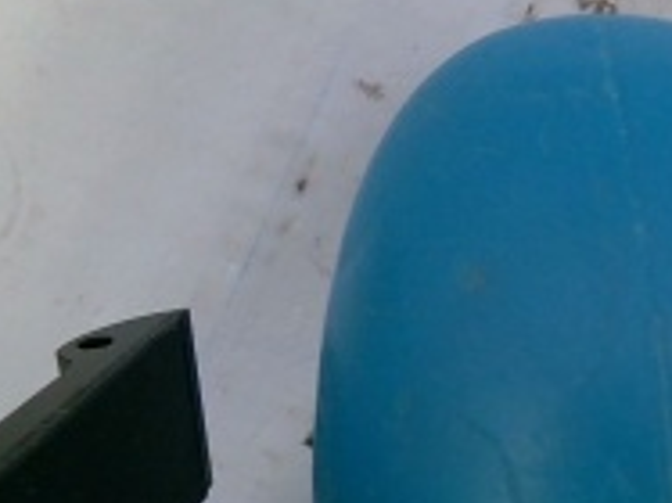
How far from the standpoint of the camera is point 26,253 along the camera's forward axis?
24.2cm

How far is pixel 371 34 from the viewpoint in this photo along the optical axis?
214 millimetres

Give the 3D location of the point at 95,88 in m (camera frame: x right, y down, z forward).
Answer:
(-0.062, -0.043, 0.230)

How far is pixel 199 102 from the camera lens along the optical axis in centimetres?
22.5

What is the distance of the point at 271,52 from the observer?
0.720ft

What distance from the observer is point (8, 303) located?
0.246 m

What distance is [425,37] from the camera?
0.693 ft

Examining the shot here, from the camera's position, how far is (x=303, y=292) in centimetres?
23.0

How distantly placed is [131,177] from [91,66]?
30 mm

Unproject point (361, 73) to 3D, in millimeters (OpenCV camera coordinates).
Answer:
(8, -47, 216)

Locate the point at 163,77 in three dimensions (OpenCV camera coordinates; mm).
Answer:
(-44, -46, 226)

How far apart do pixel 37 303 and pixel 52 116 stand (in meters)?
0.053

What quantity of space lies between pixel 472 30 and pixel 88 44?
0.101m

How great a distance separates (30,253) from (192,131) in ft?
0.193

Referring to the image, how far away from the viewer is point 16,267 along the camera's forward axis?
0.243 metres

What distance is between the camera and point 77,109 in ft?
0.760
